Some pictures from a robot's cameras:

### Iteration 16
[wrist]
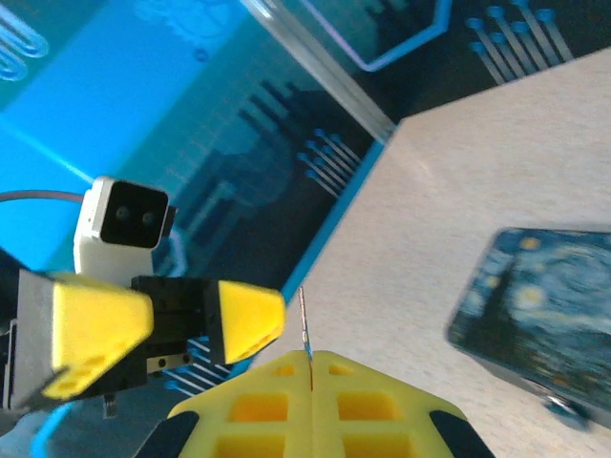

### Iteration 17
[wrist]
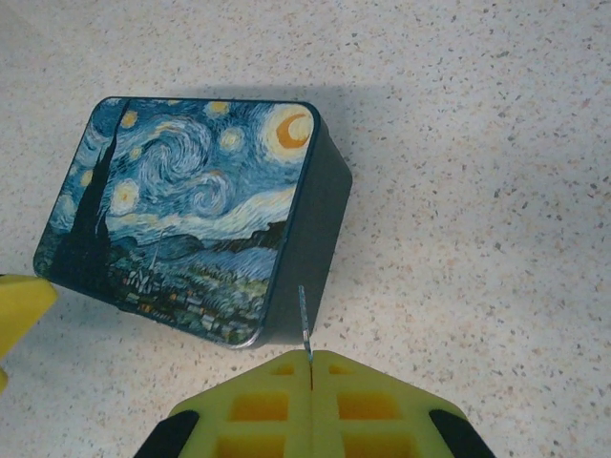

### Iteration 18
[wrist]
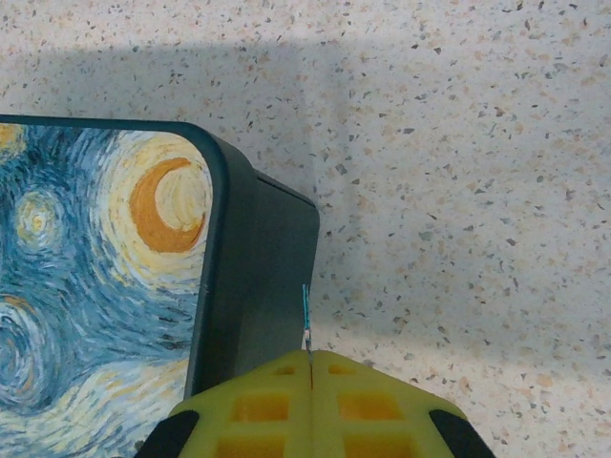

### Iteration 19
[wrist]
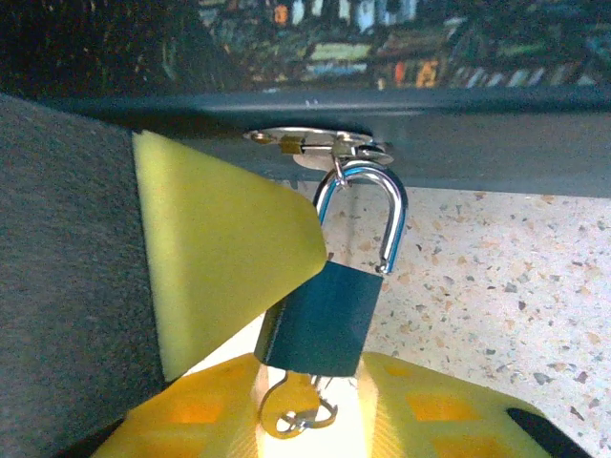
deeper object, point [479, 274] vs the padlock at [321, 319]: point [479, 274]
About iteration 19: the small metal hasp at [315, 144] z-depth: 77mm
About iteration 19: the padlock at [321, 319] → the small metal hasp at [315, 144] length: 40mm
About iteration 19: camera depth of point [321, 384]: 94mm
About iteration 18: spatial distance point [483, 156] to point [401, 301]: 58mm
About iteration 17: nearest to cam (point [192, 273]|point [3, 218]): point [192, 273]
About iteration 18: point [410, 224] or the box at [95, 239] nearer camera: the box at [95, 239]
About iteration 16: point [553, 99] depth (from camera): 534mm
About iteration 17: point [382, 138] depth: 255mm
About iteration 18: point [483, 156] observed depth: 129mm
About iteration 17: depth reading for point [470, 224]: 219mm
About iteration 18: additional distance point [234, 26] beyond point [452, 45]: 29mm
